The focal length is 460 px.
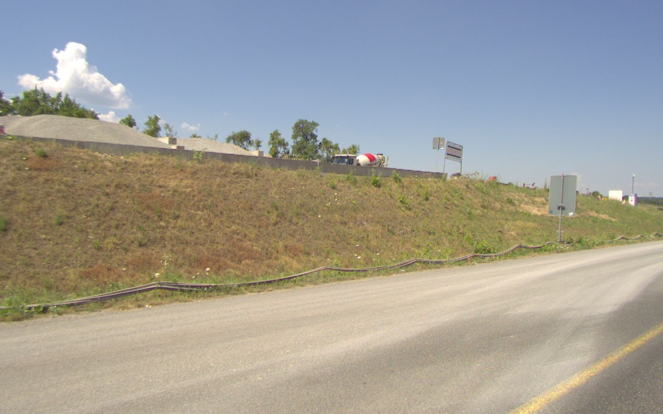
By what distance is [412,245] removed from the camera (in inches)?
721

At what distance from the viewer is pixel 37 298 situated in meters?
7.52

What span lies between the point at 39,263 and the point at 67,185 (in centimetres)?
337

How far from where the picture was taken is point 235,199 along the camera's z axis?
1542cm

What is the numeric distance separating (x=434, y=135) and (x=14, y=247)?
83.4 ft

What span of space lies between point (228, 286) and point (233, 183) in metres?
7.76

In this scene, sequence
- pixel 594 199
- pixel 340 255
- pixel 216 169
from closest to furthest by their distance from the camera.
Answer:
1. pixel 340 255
2. pixel 216 169
3. pixel 594 199

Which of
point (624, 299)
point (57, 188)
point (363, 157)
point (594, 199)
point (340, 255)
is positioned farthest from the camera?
point (363, 157)

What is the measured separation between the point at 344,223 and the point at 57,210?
32.2 ft

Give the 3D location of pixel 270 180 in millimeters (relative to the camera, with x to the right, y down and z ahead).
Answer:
(-2384, -1006, 17910)

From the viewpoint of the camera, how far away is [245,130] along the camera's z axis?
251 feet

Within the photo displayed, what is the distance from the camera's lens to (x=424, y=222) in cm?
2110

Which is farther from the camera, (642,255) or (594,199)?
(594,199)

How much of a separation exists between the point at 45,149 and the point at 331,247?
9.13 m

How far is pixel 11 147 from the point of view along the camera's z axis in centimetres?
1251

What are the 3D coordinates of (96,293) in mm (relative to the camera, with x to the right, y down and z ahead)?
(-4261, 1514, 8096)

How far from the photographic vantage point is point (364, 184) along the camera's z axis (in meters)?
21.8

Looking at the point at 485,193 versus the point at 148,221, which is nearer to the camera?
the point at 148,221

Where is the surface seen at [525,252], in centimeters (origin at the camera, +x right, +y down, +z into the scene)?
(749, 171, 1830)

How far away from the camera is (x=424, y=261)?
45.4ft

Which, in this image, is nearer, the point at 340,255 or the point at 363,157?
the point at 340,255

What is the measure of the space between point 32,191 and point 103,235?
2251 mm

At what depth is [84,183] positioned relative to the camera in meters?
12.6
